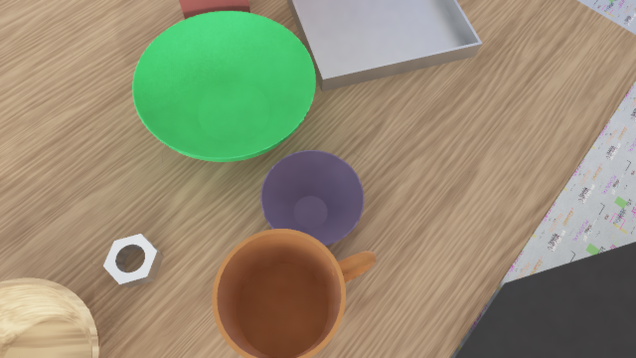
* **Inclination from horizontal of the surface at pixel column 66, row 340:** 0 deg
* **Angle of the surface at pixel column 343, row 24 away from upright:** 90 deg
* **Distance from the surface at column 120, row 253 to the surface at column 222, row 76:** 8.2 inches
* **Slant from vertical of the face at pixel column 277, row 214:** 33 deg
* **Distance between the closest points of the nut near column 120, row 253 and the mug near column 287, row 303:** 2.9 inches
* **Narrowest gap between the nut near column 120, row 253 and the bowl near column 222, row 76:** 3.1 inches
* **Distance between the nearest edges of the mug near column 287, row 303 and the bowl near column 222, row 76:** 3.2 inches
